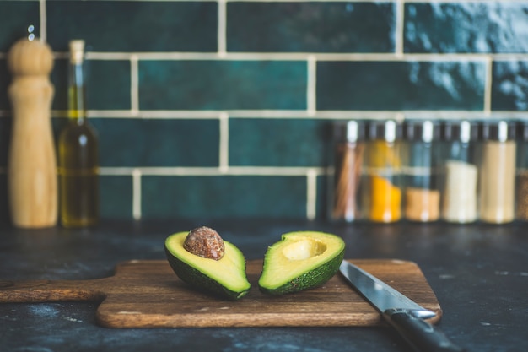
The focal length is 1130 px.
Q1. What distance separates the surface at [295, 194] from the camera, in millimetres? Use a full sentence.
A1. In camera coordinates, the surface at [295, 194] has a depth of 1302 millimetres.

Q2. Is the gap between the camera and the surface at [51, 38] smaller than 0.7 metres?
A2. no

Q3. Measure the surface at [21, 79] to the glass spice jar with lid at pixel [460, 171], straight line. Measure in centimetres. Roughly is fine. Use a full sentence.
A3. distance from the surface at [21, 79] to the glass spice jar with lid at pixel [460, 171] is roughly 49 centimetres

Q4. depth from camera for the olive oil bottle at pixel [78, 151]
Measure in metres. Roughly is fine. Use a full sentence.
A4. Relative to the camera, the olive oil bottle at pixel [78, 151] sits at a depth of 1.22 metres.

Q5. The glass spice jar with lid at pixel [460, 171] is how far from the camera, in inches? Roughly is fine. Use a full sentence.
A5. The glass spice jar with lid at pixel [460, 171] has a depth from the camera of 48 inches.

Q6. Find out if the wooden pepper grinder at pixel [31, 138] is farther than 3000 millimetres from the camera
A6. no

